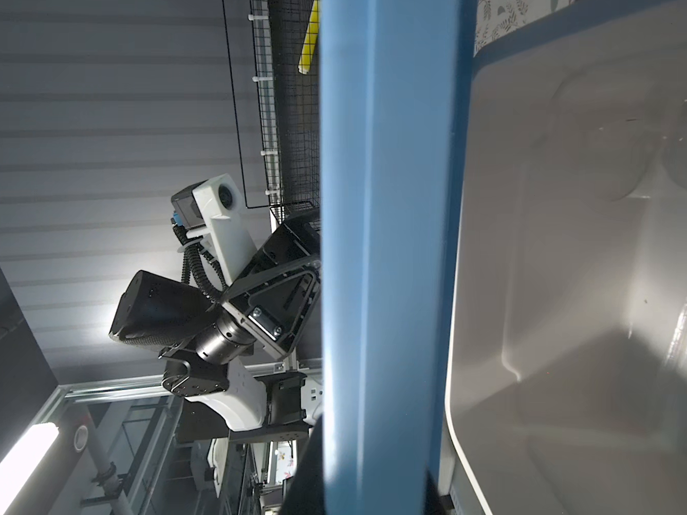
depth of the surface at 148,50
58.7 cm
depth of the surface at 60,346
82.7 cm
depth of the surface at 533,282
30.5 cm
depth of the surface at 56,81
59.9 cm
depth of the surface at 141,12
56.4 cm
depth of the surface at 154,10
56.3 cm
